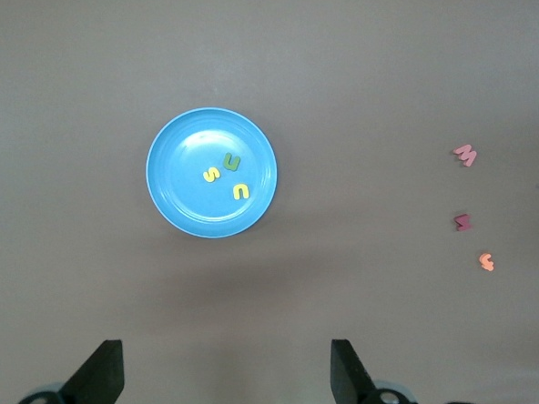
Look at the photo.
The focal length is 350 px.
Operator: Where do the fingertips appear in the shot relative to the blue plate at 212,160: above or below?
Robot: below
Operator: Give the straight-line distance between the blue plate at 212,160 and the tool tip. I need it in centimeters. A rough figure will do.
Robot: 41 cm
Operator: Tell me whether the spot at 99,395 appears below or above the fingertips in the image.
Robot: below
